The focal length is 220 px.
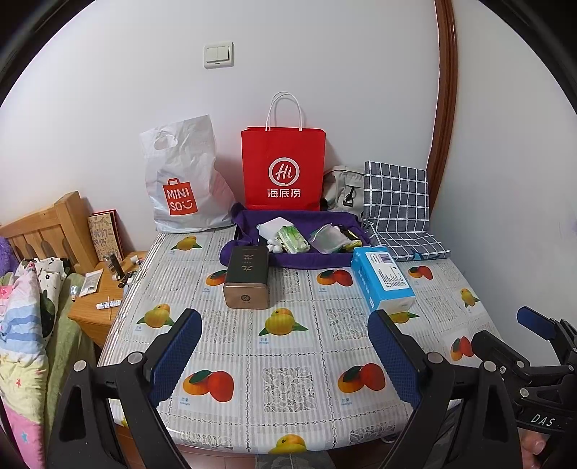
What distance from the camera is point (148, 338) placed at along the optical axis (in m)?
0.331

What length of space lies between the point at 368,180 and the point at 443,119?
1.518 ft

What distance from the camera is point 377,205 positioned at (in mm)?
592

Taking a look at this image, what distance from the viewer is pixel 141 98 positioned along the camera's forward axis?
1.560 ft

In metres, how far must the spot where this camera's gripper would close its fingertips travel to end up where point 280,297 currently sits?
0.318

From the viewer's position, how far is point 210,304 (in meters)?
0.418

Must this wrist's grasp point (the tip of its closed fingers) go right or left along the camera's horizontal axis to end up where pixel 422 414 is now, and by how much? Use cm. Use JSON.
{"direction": "right", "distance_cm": 4.2}

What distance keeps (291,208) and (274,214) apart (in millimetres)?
54

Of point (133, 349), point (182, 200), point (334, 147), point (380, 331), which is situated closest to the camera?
point (380, 331)

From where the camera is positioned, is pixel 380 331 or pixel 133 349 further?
pixel 133 349

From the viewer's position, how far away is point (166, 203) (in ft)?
1.733

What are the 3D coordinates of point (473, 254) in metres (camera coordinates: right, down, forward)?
(0.652, 0.013, 0.559)

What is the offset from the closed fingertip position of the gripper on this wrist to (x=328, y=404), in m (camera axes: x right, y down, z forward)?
(0.066, 0.196, 0.139)

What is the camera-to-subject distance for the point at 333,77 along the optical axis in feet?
1.702

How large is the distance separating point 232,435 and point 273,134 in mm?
640

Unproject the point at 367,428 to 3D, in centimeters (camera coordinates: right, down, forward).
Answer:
(12.4, 26.4, 23.3)

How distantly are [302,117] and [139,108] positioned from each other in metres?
0.540

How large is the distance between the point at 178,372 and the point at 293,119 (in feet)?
2.294

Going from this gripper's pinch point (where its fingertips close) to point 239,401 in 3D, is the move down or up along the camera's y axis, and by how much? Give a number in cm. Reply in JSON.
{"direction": "down", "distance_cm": 18.9}

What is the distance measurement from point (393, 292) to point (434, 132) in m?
0.700

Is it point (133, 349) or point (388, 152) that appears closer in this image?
point (133, 349)

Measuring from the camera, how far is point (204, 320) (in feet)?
1.261

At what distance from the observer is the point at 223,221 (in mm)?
611

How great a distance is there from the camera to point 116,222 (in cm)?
72.7

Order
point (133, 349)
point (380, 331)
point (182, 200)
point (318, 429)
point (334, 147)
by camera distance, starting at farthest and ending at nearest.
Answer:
point (334, 147) > point (182, 200) > point (133, 349) > point (318, 429) > point (380, 331)

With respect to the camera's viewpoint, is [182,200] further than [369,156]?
No

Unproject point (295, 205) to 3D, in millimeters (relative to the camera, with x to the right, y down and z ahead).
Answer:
(34, -133, 651)
